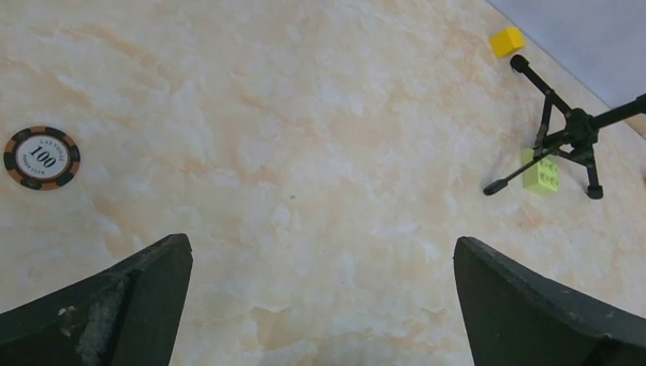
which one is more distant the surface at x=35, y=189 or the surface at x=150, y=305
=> The surface at x=35, y=189 is the farther one.
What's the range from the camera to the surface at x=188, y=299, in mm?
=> It's about 294 millimetres away.
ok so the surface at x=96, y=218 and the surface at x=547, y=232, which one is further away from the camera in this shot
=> Farther: the surface at x=547, y=232
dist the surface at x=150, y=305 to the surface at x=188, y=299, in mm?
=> 188 millimetres
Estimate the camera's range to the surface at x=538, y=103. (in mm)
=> About 568 millimetres.
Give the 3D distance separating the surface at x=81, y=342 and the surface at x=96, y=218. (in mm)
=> They're about 219 millimetres apart.
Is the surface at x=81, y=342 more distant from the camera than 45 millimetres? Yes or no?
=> yes
